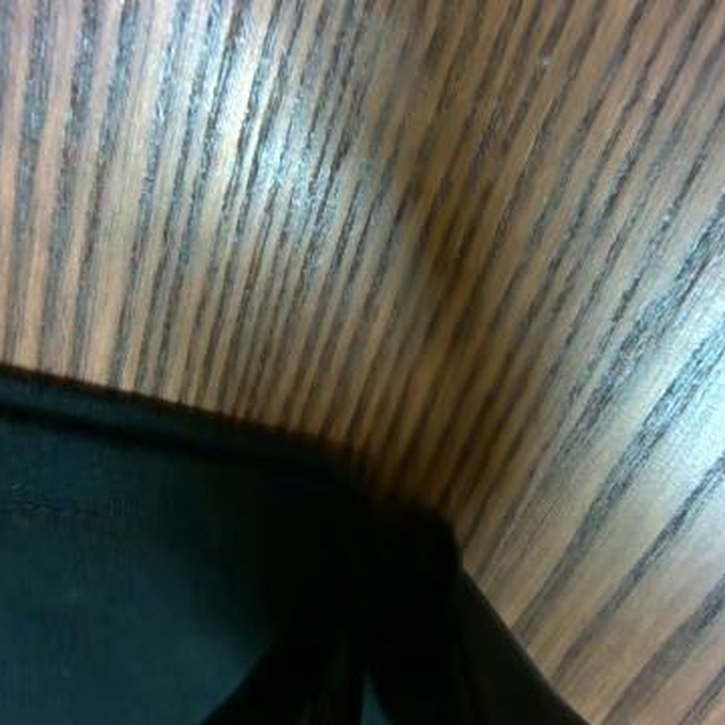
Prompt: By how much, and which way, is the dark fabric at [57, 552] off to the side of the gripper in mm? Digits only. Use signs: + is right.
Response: -49

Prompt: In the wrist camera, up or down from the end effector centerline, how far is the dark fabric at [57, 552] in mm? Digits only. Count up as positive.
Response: 6

